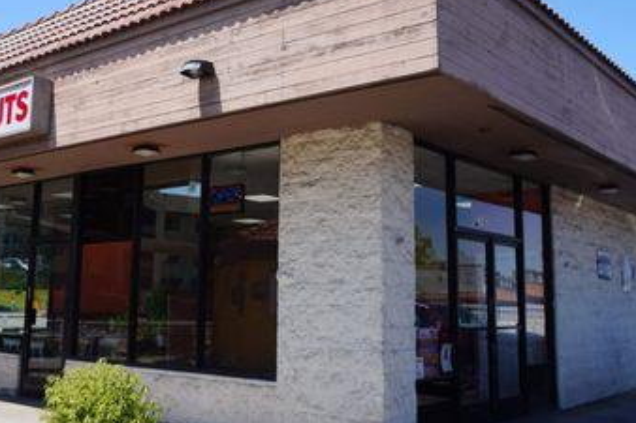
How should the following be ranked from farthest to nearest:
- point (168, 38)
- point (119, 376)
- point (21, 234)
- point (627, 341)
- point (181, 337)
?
point (627, 341) > point (21, 234) > point (181, 337) > point (168, 38) > point (119, 376)

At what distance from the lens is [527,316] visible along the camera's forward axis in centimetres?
1128

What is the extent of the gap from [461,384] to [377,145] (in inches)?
135

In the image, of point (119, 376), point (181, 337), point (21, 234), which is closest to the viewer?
point (119, 376)

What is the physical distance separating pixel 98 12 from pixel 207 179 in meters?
2.76

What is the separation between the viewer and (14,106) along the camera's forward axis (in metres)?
9.39

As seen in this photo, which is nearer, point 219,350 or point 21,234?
point 219,350

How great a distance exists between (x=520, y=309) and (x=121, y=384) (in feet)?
21.3

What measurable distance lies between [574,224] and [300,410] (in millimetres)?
6864

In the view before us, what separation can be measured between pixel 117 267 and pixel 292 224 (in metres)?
3.36

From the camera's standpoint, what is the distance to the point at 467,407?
31.8ft

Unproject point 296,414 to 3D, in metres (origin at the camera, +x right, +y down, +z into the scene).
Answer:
(-0.24, 2.18, 8.18)

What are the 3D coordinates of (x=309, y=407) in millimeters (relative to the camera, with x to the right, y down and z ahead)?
(-99, 2077, 8083)

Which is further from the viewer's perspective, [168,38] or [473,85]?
[168,38]

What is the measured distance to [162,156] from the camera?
32.4ft

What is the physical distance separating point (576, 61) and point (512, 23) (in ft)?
5.73

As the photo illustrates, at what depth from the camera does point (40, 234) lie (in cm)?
1190

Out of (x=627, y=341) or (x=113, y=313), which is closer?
(x=113, y=313)

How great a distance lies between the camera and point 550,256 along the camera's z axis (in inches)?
471

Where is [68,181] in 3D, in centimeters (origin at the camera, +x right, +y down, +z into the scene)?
(-392, -47, 1149)

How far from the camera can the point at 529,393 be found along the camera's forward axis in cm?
1127

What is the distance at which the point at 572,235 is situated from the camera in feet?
42.0

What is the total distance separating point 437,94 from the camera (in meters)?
6.96
